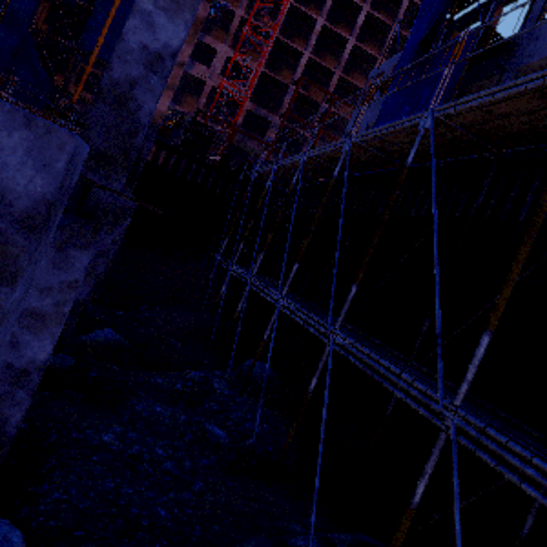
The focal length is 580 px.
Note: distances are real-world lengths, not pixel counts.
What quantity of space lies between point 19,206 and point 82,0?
218 ft

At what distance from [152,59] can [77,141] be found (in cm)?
512

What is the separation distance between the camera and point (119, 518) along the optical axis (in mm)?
7060

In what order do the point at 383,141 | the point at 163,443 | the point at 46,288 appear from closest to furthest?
the point at 46,288 → the point at 163,443 → the point at 383,141

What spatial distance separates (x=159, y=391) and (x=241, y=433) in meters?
2.17

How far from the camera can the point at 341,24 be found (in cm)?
7171

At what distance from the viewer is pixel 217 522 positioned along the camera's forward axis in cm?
767

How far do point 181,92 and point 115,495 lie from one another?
6601 cm

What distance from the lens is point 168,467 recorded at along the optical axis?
28.8 ft

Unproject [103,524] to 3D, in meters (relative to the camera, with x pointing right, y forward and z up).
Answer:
(-1.86, 6.82, -2.85)

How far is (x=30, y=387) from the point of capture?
292 inches

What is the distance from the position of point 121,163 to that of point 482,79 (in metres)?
20.6

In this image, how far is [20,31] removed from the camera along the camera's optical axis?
60.3 meters

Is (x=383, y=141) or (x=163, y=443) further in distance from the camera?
(x=383, y=141)

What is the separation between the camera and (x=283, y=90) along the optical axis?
7012cm

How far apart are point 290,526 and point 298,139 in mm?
67163

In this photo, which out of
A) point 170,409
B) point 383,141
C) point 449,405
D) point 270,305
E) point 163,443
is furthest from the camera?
point 270,305

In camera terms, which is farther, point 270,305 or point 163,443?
point 270,305

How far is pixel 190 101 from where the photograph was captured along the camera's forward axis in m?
69.4

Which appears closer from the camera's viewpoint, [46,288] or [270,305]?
[46,288]

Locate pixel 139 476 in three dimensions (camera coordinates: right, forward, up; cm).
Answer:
(-179, 837, -285)

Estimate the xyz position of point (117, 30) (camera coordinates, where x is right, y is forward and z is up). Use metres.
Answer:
(-14.29, 61.78, 23.26)

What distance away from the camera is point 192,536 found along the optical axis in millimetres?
7175
